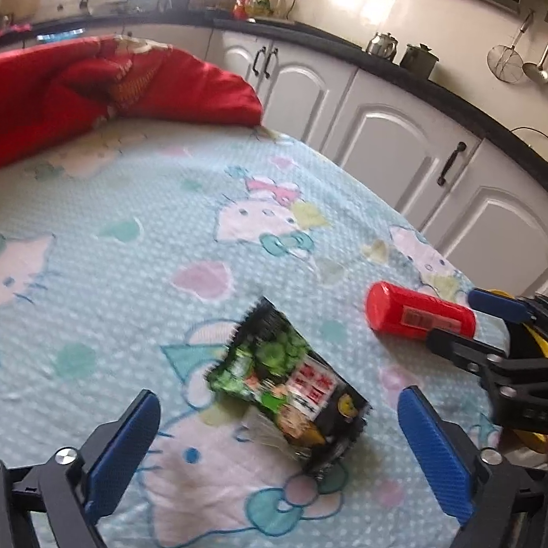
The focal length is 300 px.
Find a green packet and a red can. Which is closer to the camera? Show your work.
Green packet: pixel (268, 367), depth ≈ 14.0 cm
Red can: pixel (402, 312), depth ≈ 18.0 cm
Compare the depths: 14.0 < 18.0
Closer to the camera: green packet
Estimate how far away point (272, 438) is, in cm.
13.4
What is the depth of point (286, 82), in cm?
81.4
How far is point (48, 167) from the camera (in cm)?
19.9
